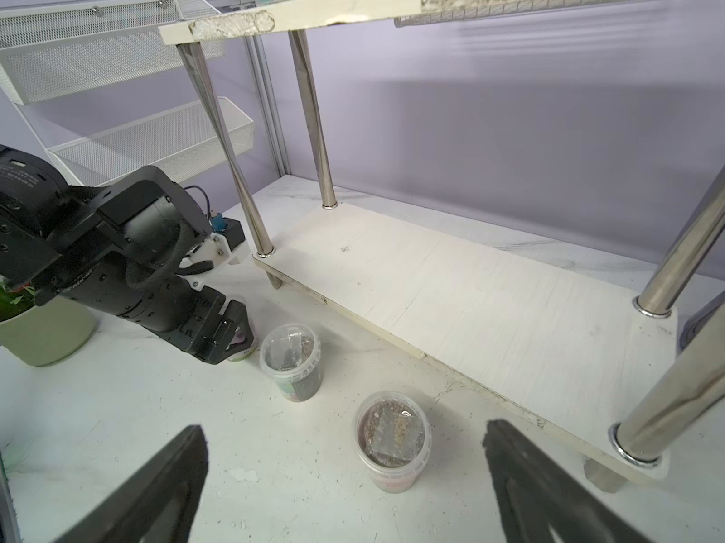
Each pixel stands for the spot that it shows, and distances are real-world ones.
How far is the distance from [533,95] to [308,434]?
54.9 centimetres

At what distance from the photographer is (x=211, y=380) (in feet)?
1.302

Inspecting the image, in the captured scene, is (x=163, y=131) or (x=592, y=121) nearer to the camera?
(x=592, y=121)

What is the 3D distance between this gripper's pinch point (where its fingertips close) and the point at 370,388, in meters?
0.287

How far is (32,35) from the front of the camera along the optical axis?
426 mm

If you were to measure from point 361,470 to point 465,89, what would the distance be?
55.5cm

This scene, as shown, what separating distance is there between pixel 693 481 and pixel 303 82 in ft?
1.930

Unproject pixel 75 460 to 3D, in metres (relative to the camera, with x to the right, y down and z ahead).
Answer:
(-0.332, 0.203, 0.334)

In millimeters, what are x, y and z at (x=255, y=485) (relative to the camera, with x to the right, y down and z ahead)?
(-109, 201, 305)

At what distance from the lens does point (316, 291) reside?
0.408 metres

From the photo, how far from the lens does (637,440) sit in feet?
0.773

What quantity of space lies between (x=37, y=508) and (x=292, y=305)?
34.4 cm

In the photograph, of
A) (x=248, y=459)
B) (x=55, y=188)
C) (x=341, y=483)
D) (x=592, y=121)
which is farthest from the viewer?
(x=592, y=121)

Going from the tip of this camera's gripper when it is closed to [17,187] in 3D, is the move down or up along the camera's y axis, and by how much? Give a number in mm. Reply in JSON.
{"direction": "up", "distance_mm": 101}

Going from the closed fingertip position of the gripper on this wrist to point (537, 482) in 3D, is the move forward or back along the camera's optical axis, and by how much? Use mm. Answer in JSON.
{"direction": "back", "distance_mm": 25}

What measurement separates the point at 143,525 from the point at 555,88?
0.600 m

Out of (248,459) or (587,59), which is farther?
(587,59)

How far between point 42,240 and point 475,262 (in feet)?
1.422

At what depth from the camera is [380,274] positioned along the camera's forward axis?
422 mm

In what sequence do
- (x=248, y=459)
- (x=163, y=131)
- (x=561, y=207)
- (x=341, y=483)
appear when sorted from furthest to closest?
(x=163, y=131), (x=561, y=207), (x=248, y=459), (x=341, y=483)

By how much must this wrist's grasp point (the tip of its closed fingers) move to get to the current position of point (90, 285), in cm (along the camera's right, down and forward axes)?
(-20.9, -3.8, 13.0)

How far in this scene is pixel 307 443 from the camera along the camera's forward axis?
330 millimetres

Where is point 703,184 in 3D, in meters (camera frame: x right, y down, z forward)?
(0.450, -0.108, 0.432)

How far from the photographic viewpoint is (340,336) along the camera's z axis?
16.98 inches

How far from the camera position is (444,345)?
331 millimetres

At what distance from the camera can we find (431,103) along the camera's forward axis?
573mm

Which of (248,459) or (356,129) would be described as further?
(356,129)
